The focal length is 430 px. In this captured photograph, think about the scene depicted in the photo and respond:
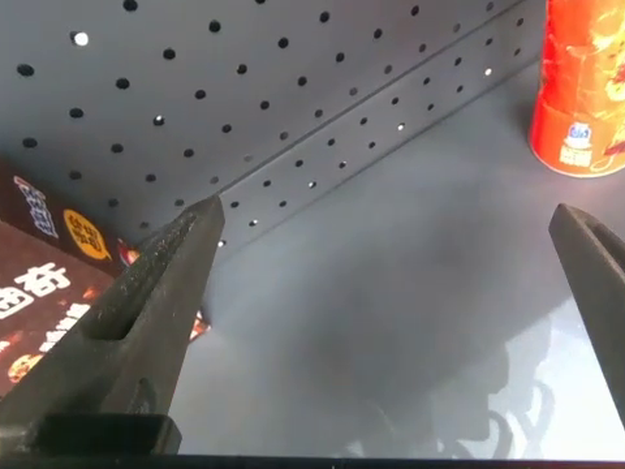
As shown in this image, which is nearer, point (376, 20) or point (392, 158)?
point (376, 20)

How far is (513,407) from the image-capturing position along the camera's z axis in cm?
20.4

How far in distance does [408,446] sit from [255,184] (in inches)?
6.87

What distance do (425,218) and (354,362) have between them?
0.103 meters

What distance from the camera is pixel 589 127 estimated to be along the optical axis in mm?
219

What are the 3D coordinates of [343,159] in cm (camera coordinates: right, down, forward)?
(2.2, -5.1, 29.2)

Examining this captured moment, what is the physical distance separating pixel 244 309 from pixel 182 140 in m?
0.114

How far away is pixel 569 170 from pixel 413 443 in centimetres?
18.8

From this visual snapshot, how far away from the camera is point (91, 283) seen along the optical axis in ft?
0.682

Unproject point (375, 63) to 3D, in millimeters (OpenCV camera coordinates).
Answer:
(38, -101, 250)

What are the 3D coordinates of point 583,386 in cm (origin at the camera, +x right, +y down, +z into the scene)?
(13.5, 7.6, 19.8)

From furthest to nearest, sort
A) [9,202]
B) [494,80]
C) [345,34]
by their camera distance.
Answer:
[494,80] > [345,34] > [9,202]

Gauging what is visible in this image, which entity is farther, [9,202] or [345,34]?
[345,34]

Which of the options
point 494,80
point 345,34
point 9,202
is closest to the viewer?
point 9,202

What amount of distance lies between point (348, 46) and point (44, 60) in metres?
0.142

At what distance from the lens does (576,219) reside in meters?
0.106

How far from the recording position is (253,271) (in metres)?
0.298

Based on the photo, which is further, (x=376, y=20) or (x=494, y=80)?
(x=494, y=80)

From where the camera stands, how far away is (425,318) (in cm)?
24.2

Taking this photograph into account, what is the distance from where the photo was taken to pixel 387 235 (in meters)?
0.278

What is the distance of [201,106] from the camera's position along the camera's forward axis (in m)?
0.224

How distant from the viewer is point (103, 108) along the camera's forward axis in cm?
20.4

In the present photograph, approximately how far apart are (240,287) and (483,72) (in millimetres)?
227
